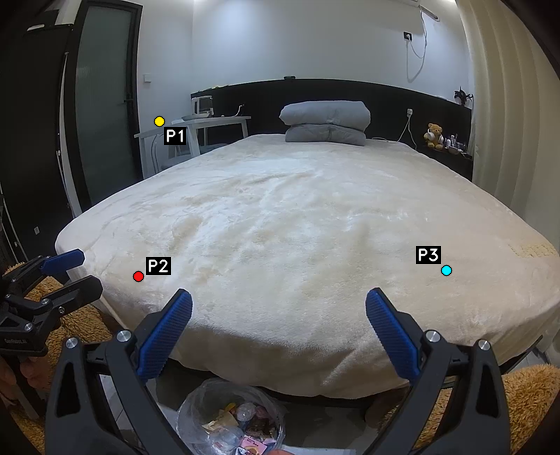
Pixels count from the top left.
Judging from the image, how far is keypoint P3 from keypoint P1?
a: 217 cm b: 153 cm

a: 217 cm

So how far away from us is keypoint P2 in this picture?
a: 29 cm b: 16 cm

a: 29 cm

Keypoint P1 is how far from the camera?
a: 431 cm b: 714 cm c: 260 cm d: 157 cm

d: 157 cm

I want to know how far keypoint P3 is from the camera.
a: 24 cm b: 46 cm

a: 24 cm

